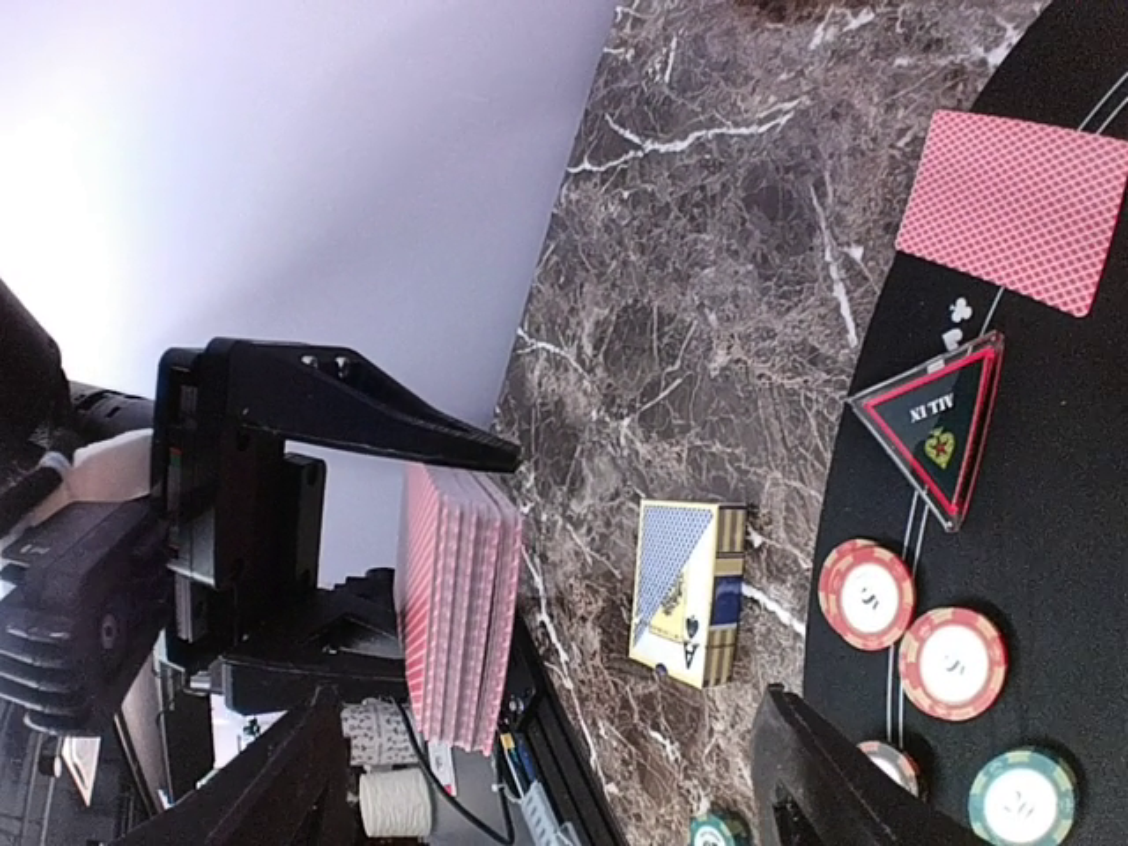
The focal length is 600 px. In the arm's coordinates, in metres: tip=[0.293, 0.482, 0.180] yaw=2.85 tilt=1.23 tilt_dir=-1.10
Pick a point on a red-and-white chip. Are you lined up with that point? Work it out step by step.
Red-and-white chip: at (954, 651)
Spot straight below the gripper: (961, 642)
Gap right in the picture ~ -0.003 m
Gap up in the picture ~ -0.003 m
Picture right, in the arm's axes = (cos(yaw), sin(yaw)) = (cos(2.85), sin(2.85)) = (-0.958, 0.287)
Picture up, in the arm's axes = (-sin(yaw), cos(yaw)) = (-0.287, -0.958)
Move = gap right * picture right + gap up * picture up = -0.003 * (-0.958, 0.287) + (-0.003) * (-0.287, -0.958) = (0.004, 0.002) m
Target = tip + move = (0.293, 0.482) + (0.004, 0.002) = (0.297, 0.484) m
Length of the move = sqrt(0.004**2 + 0.002**2) = 0.004 m
Lined up (within 0.02 m)? 0.004 < 0.02, so yes
